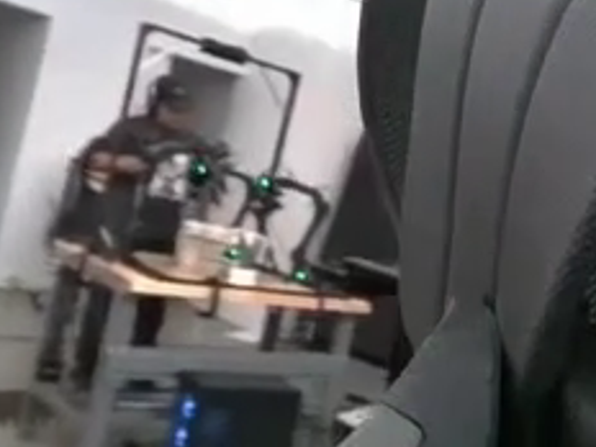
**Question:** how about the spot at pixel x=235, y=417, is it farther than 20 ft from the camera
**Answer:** No.

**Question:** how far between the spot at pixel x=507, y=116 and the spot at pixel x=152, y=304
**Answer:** 11.6 ft.

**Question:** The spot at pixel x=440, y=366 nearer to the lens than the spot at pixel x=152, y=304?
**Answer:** Yes.

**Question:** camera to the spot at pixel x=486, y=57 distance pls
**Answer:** 0.3 ft.

